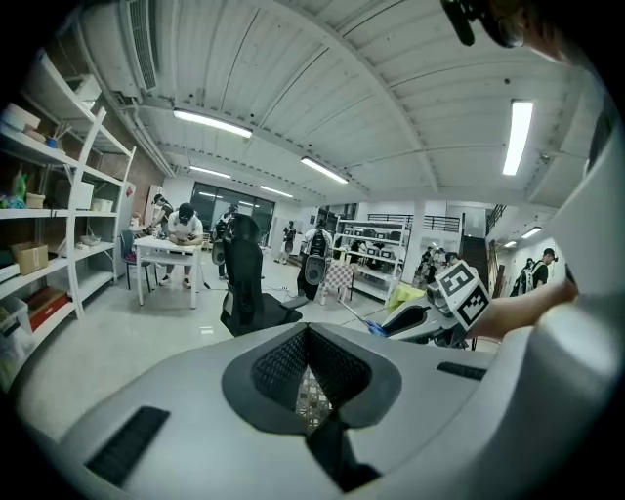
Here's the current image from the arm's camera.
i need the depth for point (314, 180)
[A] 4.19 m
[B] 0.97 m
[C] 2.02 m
[A]
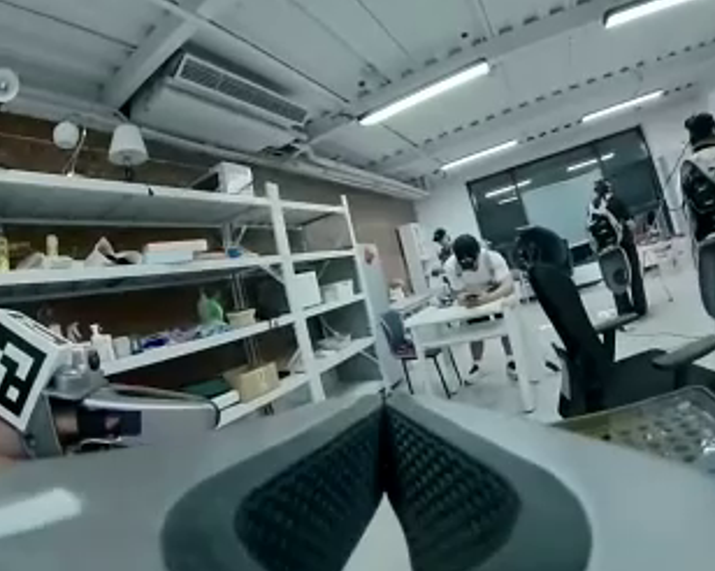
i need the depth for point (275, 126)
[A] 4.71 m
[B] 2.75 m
[B]
